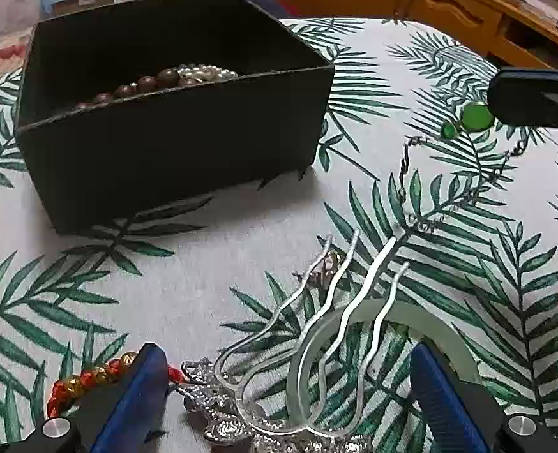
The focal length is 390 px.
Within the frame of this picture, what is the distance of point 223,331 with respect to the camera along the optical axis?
13.4 centimetres

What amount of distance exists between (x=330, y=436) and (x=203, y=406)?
3.8 centimetres

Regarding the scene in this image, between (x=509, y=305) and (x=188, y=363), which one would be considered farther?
(x=509, y=305)

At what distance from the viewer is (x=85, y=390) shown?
0.110m

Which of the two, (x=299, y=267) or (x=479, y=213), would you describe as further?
(x=479, y=213)

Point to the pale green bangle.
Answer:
[444,347]

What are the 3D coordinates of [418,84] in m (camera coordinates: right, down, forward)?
(0.109, -0.113, 0.283)

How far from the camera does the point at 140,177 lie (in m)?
0.151

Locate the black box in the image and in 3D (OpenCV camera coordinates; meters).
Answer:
(169, 143), at (-0.042, -0.032, 0.146)

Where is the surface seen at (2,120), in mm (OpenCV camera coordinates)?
(-180, -71, 203)

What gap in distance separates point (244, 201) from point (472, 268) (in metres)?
0.110

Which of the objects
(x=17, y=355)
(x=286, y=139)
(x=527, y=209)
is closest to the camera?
(x=17, y=355)

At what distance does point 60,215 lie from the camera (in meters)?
0.144

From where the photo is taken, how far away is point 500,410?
7.5 cm

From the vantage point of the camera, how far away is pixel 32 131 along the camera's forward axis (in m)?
0.111

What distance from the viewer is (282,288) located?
5.86 inches

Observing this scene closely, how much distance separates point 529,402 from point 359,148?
0.155 m

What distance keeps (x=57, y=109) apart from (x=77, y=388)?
174 millimetres

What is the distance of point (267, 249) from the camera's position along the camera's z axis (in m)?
0.160
